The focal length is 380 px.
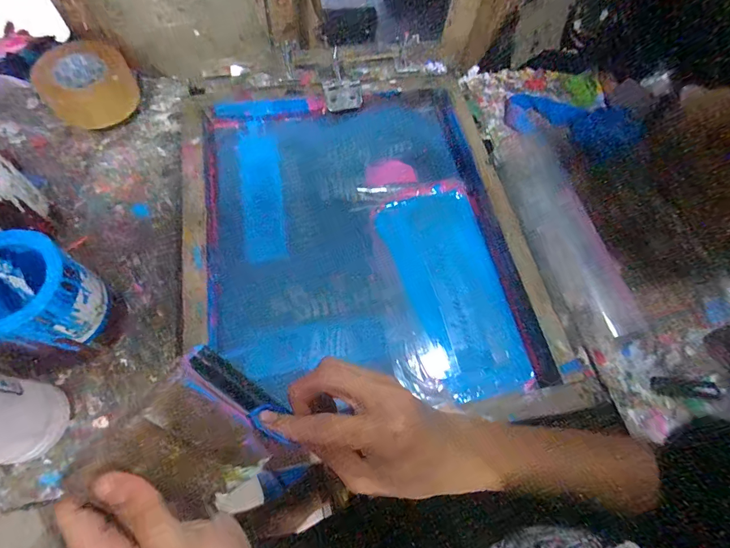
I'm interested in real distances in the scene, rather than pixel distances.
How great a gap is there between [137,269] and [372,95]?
46.0 cm

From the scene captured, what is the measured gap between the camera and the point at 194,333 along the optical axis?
0.440 meters

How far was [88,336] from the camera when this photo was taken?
1.363ft

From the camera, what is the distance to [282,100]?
24.43 inches

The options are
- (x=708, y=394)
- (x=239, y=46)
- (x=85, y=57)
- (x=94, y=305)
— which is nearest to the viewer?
(x=94, y=305)

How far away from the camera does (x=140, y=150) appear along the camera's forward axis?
1.935ft

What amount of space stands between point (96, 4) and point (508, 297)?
79.3 cm

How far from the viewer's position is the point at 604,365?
0.500 metres

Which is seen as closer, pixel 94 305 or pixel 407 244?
pixel 94 305

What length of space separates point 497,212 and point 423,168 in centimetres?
13.9

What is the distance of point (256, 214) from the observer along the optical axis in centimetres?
55.3

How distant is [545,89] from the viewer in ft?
2.363

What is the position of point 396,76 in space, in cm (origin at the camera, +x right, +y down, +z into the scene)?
(5.3, -34.3, 65.5)

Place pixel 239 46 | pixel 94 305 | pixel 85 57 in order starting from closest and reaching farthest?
pixel 94 305, pixel 85 57, pixel 239 46

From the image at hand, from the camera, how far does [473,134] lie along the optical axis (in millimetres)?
599

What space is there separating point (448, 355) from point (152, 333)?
38.1 centimetres

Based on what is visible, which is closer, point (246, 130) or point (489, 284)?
point (489, 284)

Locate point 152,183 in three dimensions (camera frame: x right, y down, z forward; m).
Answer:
(-0.328, -0.139, 0.568)

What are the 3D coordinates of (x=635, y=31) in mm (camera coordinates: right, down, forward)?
(445, -398, 637)

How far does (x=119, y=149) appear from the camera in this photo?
1.933 ft

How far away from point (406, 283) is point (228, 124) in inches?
15.68

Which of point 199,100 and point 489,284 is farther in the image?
point 199,100

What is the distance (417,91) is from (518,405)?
517mm
